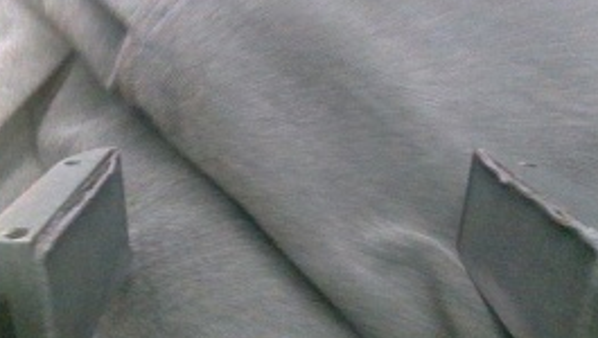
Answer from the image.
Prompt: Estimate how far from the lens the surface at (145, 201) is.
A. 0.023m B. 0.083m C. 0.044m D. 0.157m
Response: D

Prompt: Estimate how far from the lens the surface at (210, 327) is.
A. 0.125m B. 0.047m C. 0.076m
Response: A

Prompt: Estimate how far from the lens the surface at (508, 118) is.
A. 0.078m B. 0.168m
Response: B

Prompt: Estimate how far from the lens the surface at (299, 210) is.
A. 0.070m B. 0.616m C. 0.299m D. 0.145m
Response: D

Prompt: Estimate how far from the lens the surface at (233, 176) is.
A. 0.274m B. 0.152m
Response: B

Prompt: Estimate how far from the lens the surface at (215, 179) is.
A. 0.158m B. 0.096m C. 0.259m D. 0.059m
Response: A

